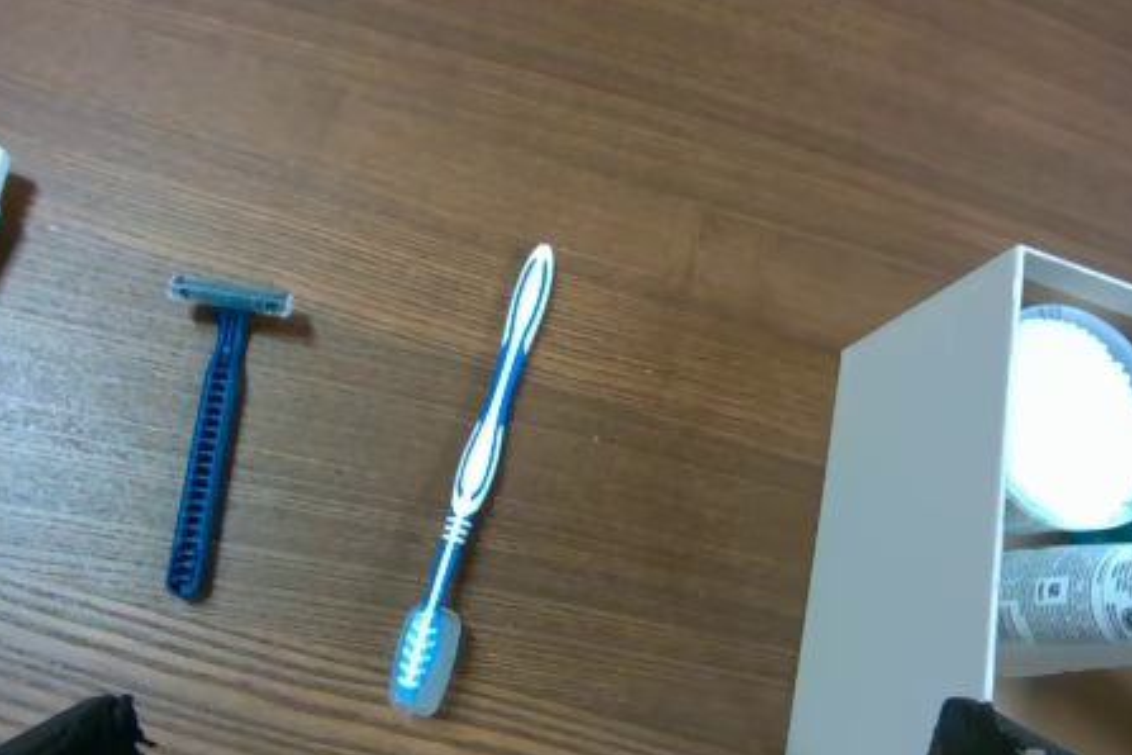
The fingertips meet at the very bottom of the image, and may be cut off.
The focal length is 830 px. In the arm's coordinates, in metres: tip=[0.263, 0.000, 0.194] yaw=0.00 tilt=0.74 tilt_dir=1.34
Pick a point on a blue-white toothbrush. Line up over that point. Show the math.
Blue-white toothbrush: pixel (426, 649)
Going straight down, the gripper lands at: (416, 689)
Offset right in the picture ≈ 0.003 m
Offset up in the picture ≈ 0.013 m
Picture right, in the arm's axes = (cos(yaw), sin(yaw)) = (cos(0.00), sin(0.00)) = (1.000, 0.000)
Picture up, in the arm's axes = (-sin(yaw), cos(yaw)) = (0.000, 1.000)
Move = offset right × picture right + offset up × picture up = 0.003 × (1.000, 0.000) + 0.013 × (0.000, 1.000) = (0.003, 0.013) m
New position = tip + move = (0.263, 0.000) + (0.003, 0.013) = (0.266, 0.013) m
Length of the move = √(0.003² + 0.013²) = 0.013 m
Lined up already (within 0.02 m)? 0.013 < 0.02, so yes
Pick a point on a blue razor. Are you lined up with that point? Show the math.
Blue razor: pixel (241, 302)
Going straight down, the gripper lands at: (416, 689)
Offset right in the picture ≈ -0.068 m
Offset up in the picture ≈ 0.133 m
Picture right, in the arm's axes = (cos(yaw), sin(yaw)) = (cos(0.00), sin(0.00)) = (1.000, 0.000)
Picture up, in the arm's axes = (-sin(yaw), cos(yaw)) = (0.000, 1.000)
Move = offset right × picture right + offset up × picture up = -0.068 × (1.000, 0.000) + 0.133 × (0.000, 1.000) = (-0.068, 0.133) m
New position = tip + move = (0.263, 0.000) + (-0.068, 0.133) = (0.195, 0.133) m
Length of the move = √((-0.068)² + 0.133²) = 0.149 m
Lined up (within 0.02 m)? 0.149 ≥ 0.02, so no
